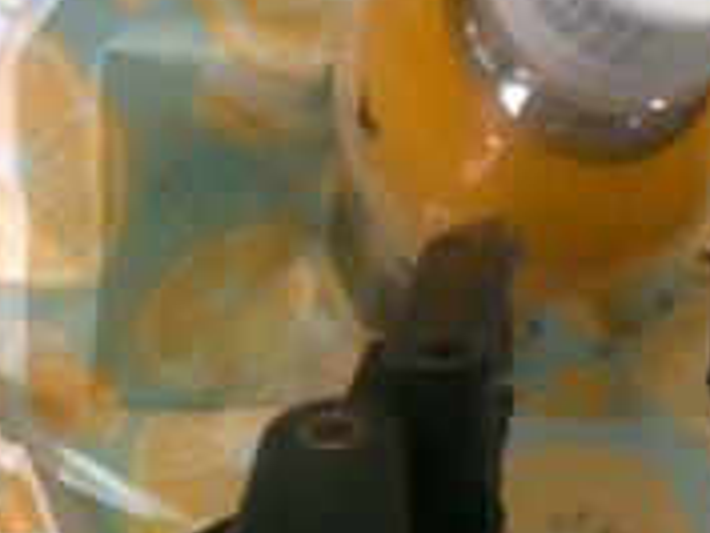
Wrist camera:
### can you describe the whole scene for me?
a clear bottle with orange liquid and a white cap stands on a teal surface printed with citrus slices. a dark gripper finger reaches up from the bottom of the view, in front of the bottle. the picture is a bit blurry, and there's some shiny, see-through material over the print on the left.

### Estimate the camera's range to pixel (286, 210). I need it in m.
0.215 metres.

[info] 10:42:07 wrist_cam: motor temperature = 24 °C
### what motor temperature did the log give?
24 °c

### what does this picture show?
it shows a dark gripper finger by a white-capped bottle of orange liquid on a citrus-patterned covering.

